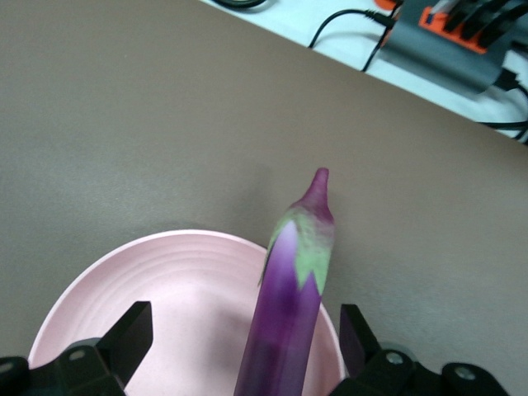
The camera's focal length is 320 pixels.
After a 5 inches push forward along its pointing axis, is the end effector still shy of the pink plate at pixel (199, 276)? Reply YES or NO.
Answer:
NO.
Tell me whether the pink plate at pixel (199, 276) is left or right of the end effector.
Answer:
Easy: left.
